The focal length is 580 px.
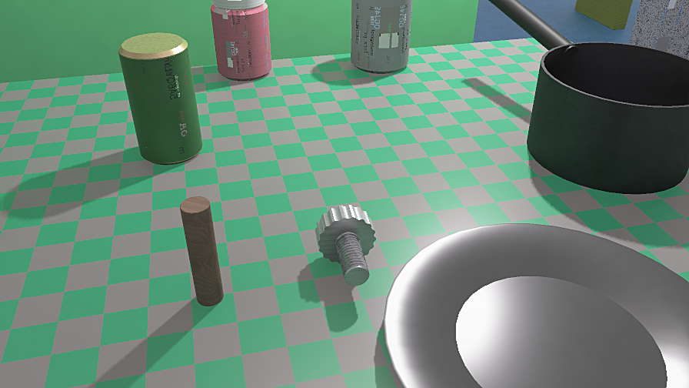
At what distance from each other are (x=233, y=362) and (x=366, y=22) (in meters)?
0.53

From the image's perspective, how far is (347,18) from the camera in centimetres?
119.8

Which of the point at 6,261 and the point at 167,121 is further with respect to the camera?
the point at 167,121

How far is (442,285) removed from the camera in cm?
45.0

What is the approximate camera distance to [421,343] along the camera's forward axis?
39.9 centimetres

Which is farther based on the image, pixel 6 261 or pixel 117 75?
pixel 117 75

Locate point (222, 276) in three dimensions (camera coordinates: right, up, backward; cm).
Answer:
(-9.9, -6.7, -47.2)

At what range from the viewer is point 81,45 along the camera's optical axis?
1.10m

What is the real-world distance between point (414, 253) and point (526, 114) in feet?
1.03

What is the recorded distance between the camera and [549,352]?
0.40 meters

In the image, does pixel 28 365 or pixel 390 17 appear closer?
pixel 28 365

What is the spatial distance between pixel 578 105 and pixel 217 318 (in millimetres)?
381

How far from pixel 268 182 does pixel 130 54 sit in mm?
178

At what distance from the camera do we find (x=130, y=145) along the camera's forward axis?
0.65m

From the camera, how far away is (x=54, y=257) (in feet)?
1.61

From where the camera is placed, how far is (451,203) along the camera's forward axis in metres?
0.56

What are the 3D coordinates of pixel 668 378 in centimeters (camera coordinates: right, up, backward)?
(21.5, -12.2, -38.6)

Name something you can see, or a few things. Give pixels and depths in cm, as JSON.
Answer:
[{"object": "pot", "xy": [604, 127], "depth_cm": 54.4}, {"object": "cylinder", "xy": [202, 250], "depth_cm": 41.3}, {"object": "bolt", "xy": [347, 241], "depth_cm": 45.9}, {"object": "can", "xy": [161, 97], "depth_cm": 56.8}]
